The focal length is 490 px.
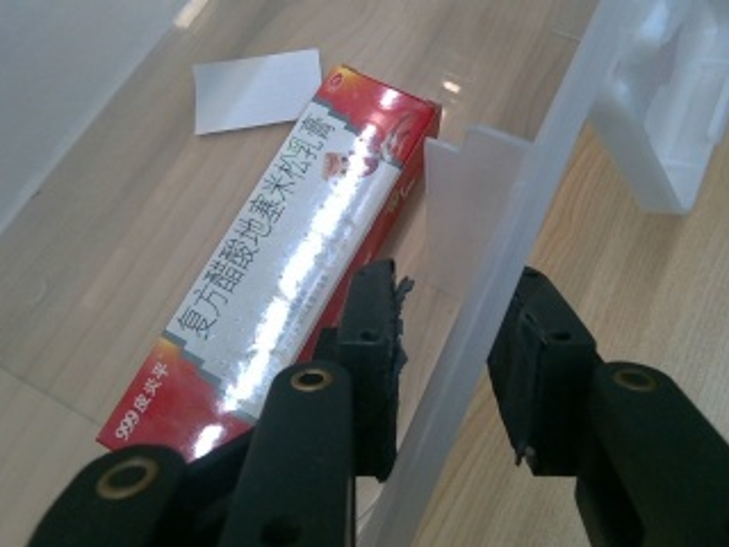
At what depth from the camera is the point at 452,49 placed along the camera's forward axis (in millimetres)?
201

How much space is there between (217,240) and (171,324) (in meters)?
0.046

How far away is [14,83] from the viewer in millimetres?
209

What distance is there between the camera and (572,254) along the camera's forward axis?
16.9 centimetres

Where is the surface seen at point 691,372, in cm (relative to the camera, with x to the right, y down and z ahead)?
(10.6, 3.2, 15.3)

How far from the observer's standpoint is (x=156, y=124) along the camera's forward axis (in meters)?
0.203

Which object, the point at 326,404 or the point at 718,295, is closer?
the point at 326,404

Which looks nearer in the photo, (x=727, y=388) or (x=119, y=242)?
(x=727, y=388)

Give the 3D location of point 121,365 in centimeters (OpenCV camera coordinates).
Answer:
(-8.3, 3.2, 17.4)

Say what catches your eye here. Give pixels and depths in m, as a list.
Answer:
- red medicine carton (288, 263): 0.149 m
- white paper slip (254, 87): 0.203 m

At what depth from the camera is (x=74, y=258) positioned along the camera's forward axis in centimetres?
18.8

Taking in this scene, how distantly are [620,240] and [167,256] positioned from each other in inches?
6.42

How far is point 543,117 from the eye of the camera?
0.187 m

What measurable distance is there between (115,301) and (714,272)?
0.689 feet

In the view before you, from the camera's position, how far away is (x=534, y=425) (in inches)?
2.97

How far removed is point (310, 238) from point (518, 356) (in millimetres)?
85

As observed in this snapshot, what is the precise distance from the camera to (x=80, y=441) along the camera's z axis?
169 mm

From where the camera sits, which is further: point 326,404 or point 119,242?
point 119,242
